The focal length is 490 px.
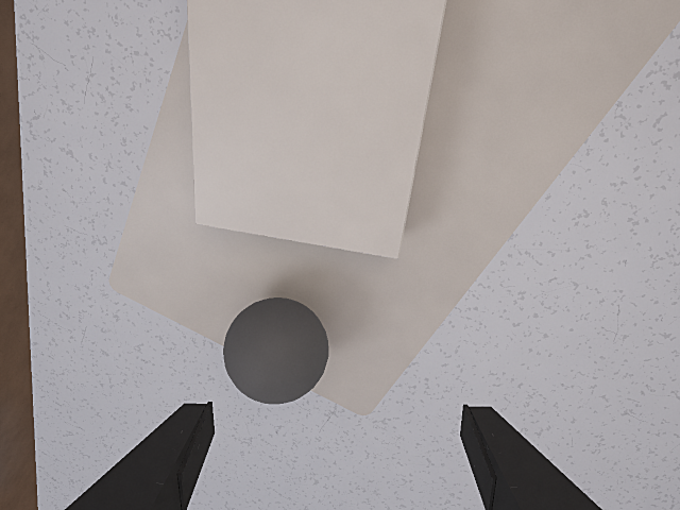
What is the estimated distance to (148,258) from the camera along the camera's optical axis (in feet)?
1.130

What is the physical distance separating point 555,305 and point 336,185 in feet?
0.529

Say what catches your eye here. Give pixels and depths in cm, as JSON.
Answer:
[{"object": "box", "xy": [310, 116], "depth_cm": 24.5}, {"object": "ball", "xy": [275, 351], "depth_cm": 28.5}]

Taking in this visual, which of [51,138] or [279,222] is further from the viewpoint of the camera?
[51,138]

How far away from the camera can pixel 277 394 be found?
29.3 centimetres

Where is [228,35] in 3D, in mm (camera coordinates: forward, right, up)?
(234, -53, 105)

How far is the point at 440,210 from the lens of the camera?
293mm

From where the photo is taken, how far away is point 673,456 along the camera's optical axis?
0.347m

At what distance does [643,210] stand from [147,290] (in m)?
0.325

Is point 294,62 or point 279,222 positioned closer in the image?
point 294,62

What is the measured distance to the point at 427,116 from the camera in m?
0.269

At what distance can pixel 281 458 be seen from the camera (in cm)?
41.7

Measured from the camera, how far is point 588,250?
0.289 meters

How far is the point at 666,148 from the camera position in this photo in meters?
0.257

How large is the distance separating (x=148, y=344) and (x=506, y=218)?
28.0 centimetres

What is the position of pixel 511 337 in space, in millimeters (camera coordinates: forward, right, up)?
(325, 114, -55)

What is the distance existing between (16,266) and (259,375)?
2.620 ft

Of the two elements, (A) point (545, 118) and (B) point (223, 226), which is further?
(B) point (223, 226)
